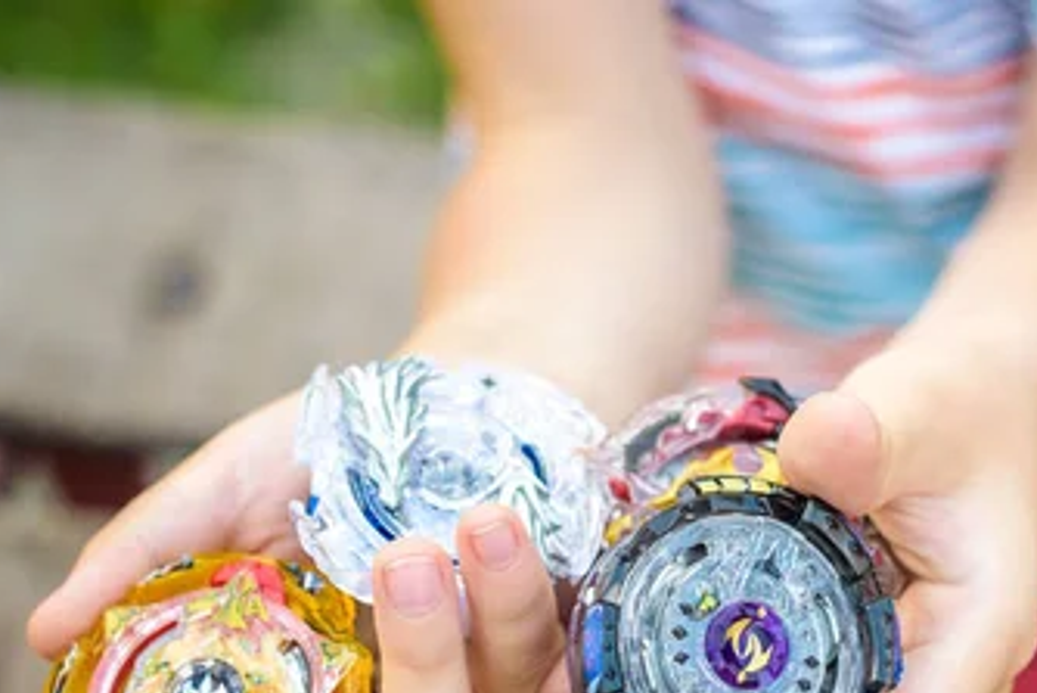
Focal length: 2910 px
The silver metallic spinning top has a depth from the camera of 455 mm.
